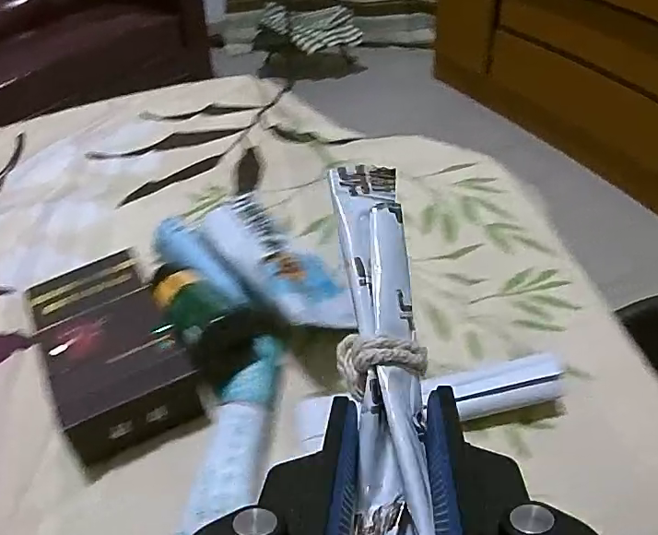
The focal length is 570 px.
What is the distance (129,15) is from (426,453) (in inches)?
79.10

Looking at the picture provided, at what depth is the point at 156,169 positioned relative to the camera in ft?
1.219

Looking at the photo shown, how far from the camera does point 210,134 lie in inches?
16.26

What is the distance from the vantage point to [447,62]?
186.6cm

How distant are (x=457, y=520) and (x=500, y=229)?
0.711 feet

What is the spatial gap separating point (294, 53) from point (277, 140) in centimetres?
173.0

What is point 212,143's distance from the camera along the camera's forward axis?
39.8cm

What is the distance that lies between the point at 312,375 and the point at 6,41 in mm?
2007

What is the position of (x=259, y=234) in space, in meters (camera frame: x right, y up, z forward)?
(-0.030, 0.014, 0.244)

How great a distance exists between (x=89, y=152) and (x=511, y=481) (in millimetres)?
404

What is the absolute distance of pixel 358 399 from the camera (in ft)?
0.391

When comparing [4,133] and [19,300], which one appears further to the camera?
[4,133]

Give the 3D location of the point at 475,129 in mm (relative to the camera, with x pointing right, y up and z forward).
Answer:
(442, 424, 1659)

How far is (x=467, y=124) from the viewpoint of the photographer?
168.5 cm

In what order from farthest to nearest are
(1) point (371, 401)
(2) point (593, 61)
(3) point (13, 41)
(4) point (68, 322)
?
1. (3) point (13, 41)
2. (2) point (593, 61)
3. (4) point (68, 322)
4. (1) point (371, 401)

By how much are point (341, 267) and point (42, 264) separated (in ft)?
0.527

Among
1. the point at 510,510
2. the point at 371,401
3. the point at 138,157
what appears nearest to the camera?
the point at 510,510

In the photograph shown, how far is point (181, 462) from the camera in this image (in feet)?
0.621

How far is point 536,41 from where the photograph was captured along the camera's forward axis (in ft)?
4.746

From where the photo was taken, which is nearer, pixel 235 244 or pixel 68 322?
pixel 68 322

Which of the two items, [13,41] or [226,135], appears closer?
[226,135]

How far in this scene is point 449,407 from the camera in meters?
0.109

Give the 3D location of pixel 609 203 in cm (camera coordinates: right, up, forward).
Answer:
(72.0, 16.9, 132.8)
